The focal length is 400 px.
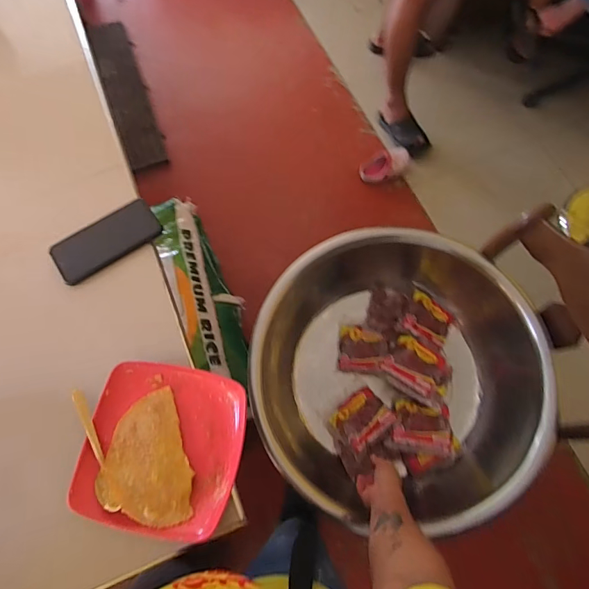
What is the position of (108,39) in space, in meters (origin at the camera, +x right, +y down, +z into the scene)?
(-0.913, -1.254, 1.949)

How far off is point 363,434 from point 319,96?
162.1 cm

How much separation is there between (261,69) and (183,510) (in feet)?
6.818

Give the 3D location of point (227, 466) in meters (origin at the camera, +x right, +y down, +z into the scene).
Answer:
(-0.087, 0.223, 0.514)

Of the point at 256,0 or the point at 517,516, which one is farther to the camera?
the point at 256,0

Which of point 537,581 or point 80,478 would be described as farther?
point 537,581

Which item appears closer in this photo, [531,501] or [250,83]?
[531,501]

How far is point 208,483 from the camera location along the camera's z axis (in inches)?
20.10

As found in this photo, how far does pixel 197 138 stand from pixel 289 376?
5.649ft

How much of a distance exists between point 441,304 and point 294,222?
129.8 centimetres

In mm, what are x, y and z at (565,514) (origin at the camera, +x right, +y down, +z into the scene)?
(866, 702, 1267)

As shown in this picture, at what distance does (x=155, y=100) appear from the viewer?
6.994 ft

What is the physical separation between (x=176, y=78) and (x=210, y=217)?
0.736 meters

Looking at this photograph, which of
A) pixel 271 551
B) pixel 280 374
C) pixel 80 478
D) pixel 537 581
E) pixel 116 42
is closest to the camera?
pixel 80 478

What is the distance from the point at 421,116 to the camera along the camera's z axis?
1.608 meters

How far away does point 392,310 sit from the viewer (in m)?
1.005

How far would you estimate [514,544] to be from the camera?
1.398m

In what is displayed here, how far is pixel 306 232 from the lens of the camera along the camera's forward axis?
7.010ft

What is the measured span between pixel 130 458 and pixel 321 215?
5.571 ft

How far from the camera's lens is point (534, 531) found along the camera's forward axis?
1.342 meters

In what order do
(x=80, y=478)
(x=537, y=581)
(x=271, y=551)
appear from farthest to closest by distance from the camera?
(x=537, y=581)
(x=271, y=551)
(x=80, y=478)

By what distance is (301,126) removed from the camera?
6.487 ft

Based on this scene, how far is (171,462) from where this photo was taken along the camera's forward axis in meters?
0.512
